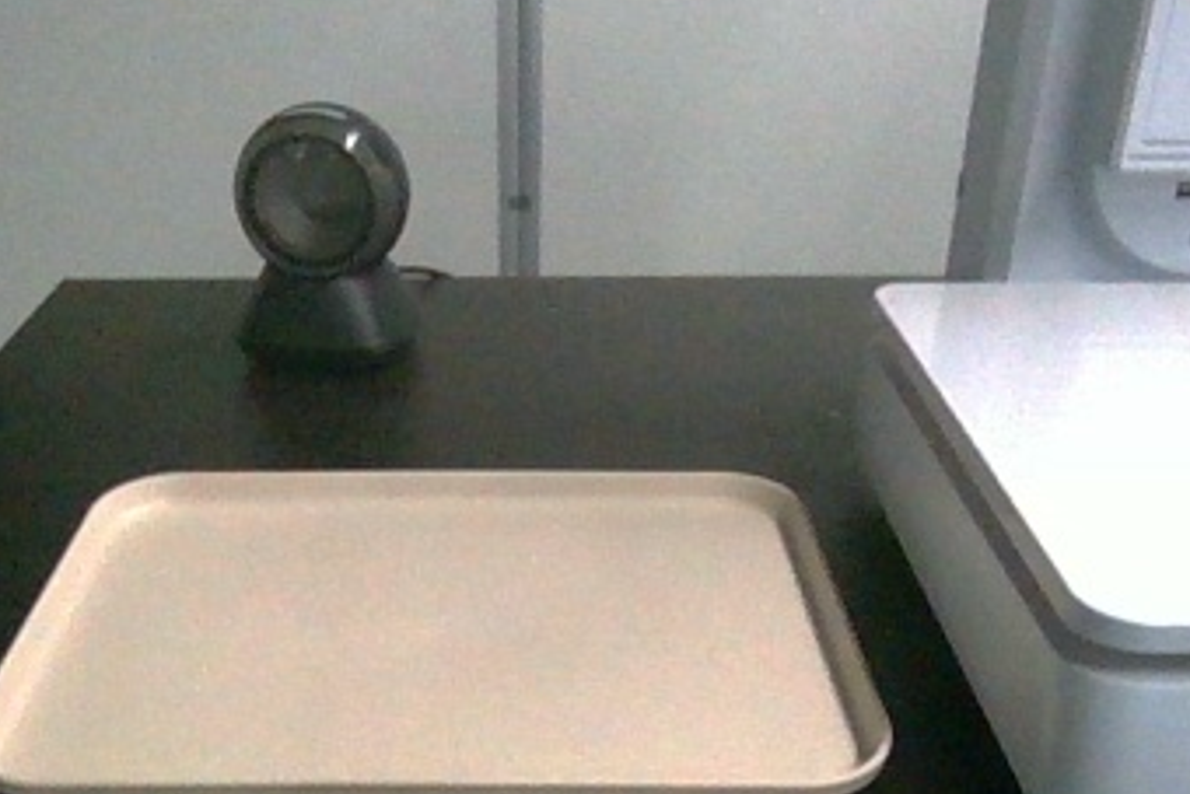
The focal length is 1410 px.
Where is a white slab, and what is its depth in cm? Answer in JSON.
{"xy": [554, 638], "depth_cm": 52.4}
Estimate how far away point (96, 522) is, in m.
0.587
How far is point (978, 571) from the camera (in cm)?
45.8
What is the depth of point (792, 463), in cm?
64.9
